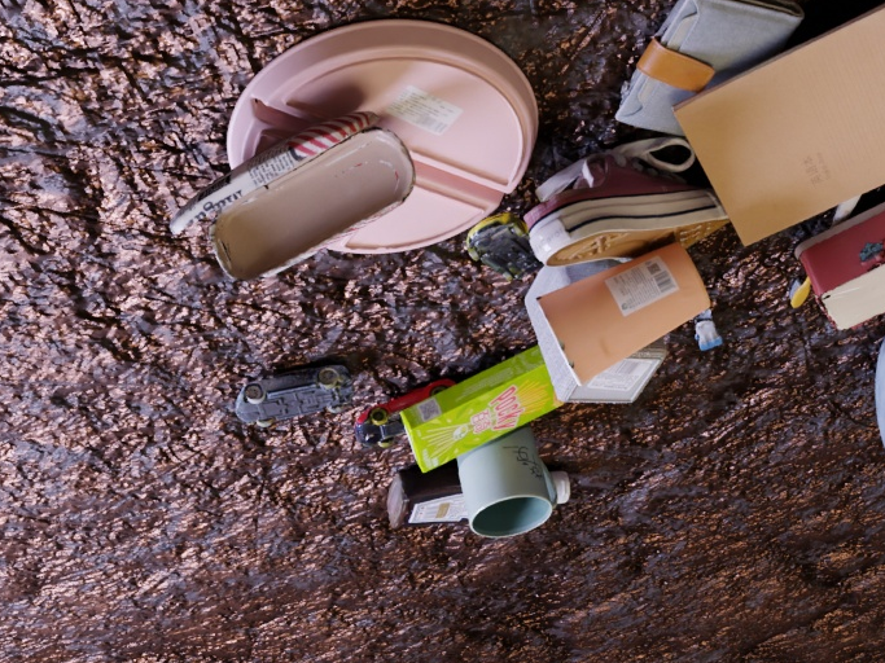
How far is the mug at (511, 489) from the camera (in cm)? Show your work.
Opposite edges: (487, 444), (523, 533)
True size ≈ 9.8 cm
Size in pixels = √((523 − 487)² + (533 − 444)²) = 96 px
Focal length ≈ 1190 px
Depth = focal length × true size / size in pixels = 1190 × 9.8 / 96 = 121.5 cm
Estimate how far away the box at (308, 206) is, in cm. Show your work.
Opposite edges: (175, 234), (386, 130)
True size ≈ 16.0 cm
Size in pixels = √((386 − 175)² + (234 − 130)²) = 235 px
Depth = focal length × true size / size in pixels = 1190 × 16.0 / 235 = 81.0 cm
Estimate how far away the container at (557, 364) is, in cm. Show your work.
Opposite edges: (599, 260), (599, 403)
True size ≈ 12.6 cm
Size in pixels = 403 − 260 = 143 px
Depth = focal length × true size / size in pixels = 1190 × 12.6 / 143 = 104.9 cm
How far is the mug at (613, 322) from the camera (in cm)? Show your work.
Opposite edges: (557, 339), (697, 270)
True size ≈ 12.3 cm
Size in pixels = √((697 − 557)² + (339 − 270)²) = 156 px
Depth = focal length × true size / size in pixels = 1190 × 12.3 / 156 = 93.8 cm
